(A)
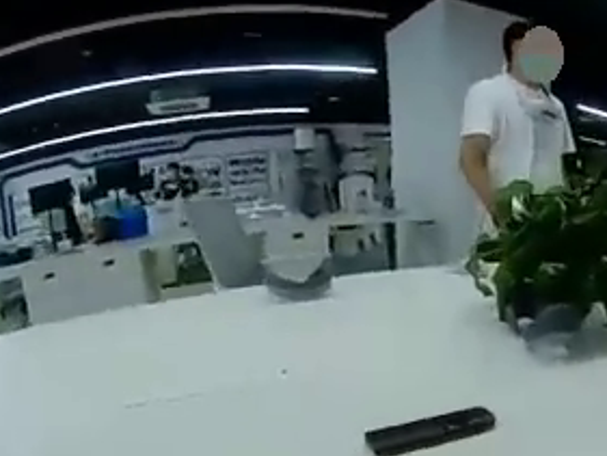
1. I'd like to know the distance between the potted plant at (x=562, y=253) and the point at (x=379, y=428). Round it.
47 cm
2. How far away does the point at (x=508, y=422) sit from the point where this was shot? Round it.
45 cm
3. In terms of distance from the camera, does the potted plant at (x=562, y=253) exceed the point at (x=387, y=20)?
no
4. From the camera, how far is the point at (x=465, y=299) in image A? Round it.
97 cm
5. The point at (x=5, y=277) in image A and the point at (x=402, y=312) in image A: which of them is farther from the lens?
the point at (x=5, y=277) in image A
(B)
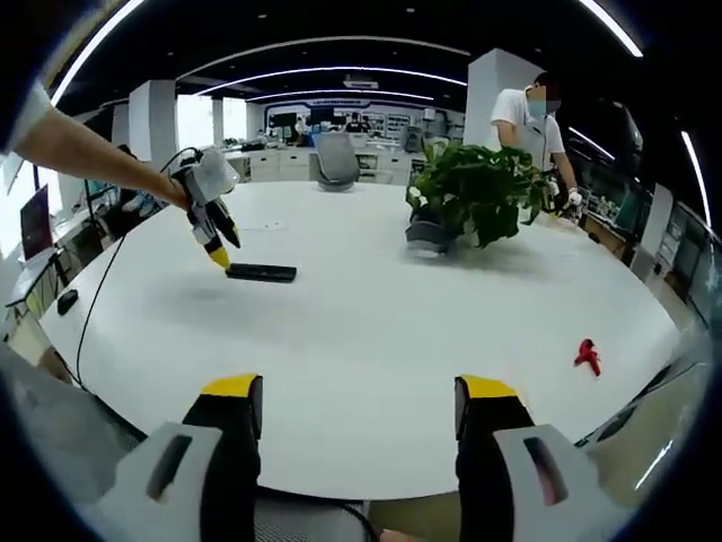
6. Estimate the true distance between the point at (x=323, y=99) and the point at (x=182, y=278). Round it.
575 cm
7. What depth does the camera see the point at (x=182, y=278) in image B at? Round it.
42 cm
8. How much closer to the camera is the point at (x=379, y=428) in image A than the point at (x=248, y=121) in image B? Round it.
418 cm
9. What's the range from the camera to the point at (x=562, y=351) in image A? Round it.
63 cm
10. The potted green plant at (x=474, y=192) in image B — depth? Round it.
48 cm
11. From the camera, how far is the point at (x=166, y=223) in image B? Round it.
69 cm
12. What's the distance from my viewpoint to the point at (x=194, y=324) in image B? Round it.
32 cm
